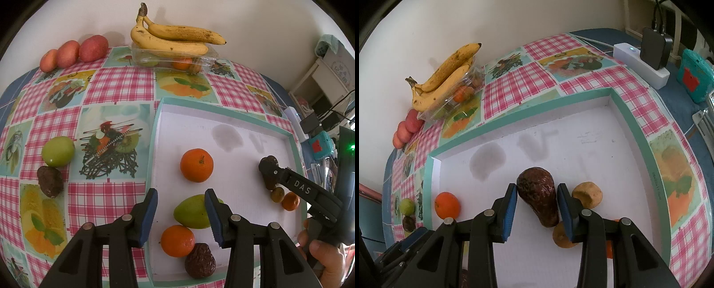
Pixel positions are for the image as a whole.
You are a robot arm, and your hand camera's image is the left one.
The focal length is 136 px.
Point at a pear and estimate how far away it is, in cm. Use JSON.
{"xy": [192, 211], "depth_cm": 12.3}
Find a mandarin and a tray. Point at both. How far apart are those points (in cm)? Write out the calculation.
Mandarin: at (196, 165), depth ≈ 14.4 cm
Tray: at (222, 111), depth ≈ 19.8 cm
Gap across the image ≈ 9.3 cm
Depth gap = 19.8 − 14.4 = 5.4 cm
Straight-line distance = √(gap across the image² + depth gap²) = √(9.3² + 5.4²) = 10.8 cm
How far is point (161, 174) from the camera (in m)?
0.16
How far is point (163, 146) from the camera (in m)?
0.18
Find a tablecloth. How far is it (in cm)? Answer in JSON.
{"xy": [107, 93], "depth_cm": 19.0}
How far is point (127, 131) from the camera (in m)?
0.18
